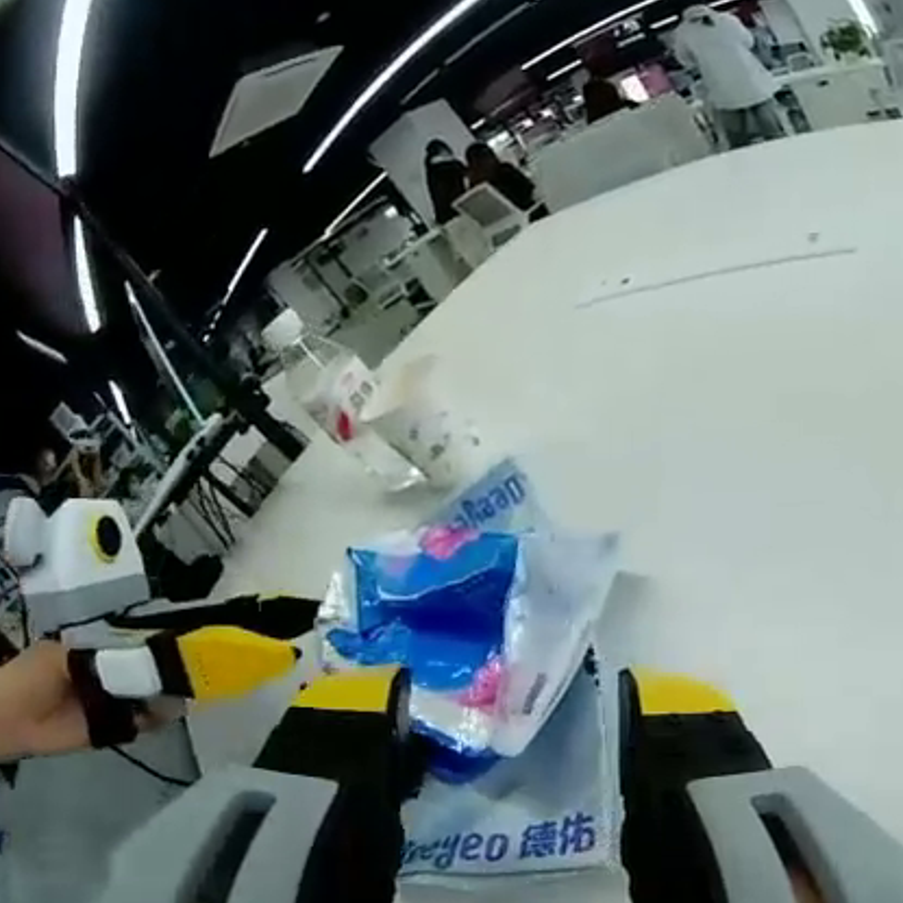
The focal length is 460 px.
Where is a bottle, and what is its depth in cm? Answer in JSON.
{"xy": [329, 381], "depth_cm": 32.5}
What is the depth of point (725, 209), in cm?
44.3
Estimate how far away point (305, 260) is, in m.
4.62
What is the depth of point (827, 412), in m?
0.19
